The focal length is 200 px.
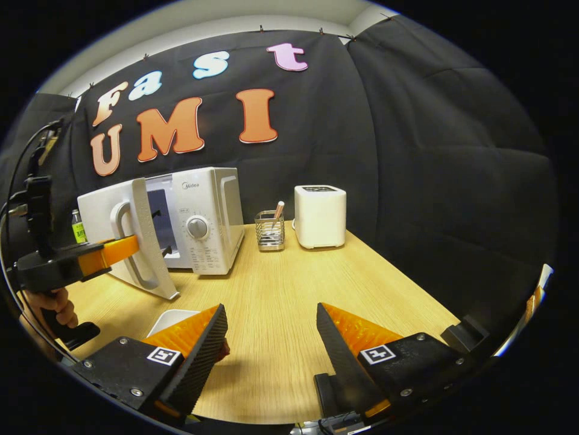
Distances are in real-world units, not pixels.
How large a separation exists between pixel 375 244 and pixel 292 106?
76.6cm

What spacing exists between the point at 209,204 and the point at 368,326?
0.31m

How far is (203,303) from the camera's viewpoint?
0.28 meters

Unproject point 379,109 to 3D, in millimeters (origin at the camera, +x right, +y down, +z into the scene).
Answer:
(405, -527, 638)

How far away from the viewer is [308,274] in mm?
371

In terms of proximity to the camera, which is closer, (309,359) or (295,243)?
(309,359)

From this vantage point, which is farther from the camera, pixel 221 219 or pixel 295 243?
pixel 295 243

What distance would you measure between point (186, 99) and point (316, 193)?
0.74m

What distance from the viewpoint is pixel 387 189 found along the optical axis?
71.8 cm

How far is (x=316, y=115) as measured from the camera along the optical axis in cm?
68.5

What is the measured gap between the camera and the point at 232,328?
0.727 feet

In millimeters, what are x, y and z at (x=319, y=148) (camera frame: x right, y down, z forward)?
(128, -315, 724)

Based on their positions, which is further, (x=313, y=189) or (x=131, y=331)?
(x=313, y=189)

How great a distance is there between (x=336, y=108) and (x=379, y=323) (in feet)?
2.76

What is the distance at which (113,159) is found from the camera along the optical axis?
60.4cm

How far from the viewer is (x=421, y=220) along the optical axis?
597mm

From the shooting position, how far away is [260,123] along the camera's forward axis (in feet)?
2.21
